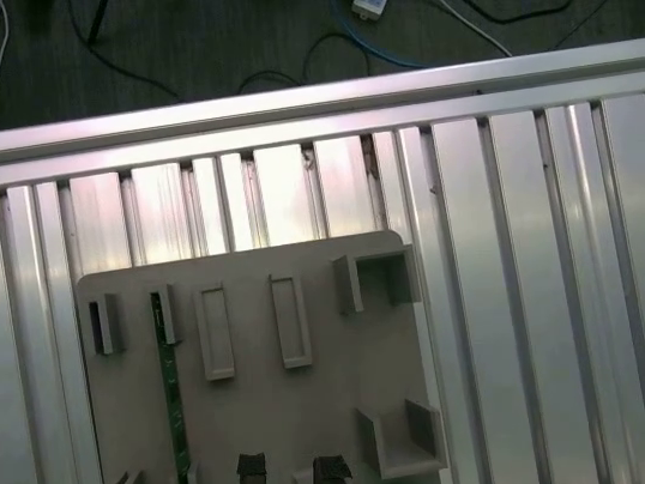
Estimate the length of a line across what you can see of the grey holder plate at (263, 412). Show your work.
True span ≈ 20.5 cm
Edges: (97, 434), (423, 384)
Span in pixels = √((423 - 97)² + (434 - 384)²) = 330 px
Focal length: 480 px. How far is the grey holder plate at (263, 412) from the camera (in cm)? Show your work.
Distance from the camera = focal length × true span / span in pixels = 480 × 20.5 / 330 = 29.8 cm
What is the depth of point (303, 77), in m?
1.15
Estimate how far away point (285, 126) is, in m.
0.31
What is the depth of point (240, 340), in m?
0.29
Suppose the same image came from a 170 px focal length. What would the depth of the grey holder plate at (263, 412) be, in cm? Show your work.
Distance from the camera = focal length × true span / span in pixels = 170 × 20.5 / 330 = 10.6 cm
